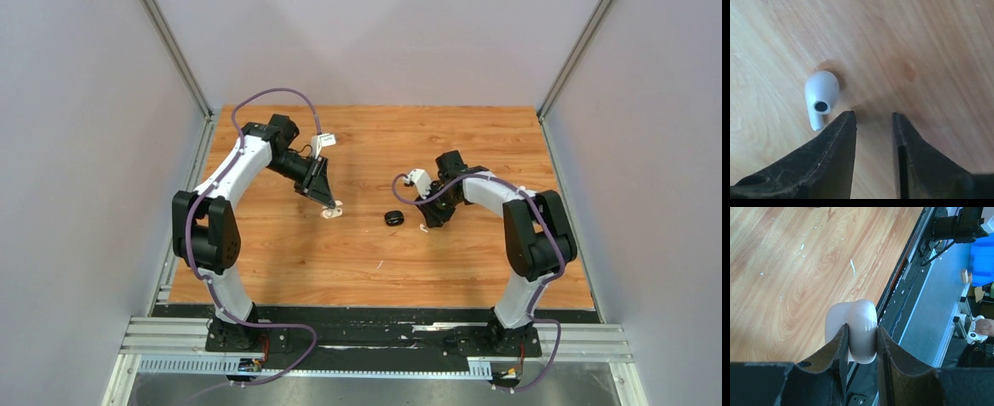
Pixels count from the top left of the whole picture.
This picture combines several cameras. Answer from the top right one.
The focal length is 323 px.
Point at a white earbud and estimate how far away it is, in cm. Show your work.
Position in the image: (820, 98)
Edge pixels: (806, 100), (836, 100)
Size in the image = 836 - 806 = 30 px
Physical size: about 1.3 cm
Distance = focal length * physical size / size in the image = 323 * 1.3 / 30 = 14.0 cm
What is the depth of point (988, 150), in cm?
15.3
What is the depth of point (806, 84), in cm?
14.7
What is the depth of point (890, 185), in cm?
16.8
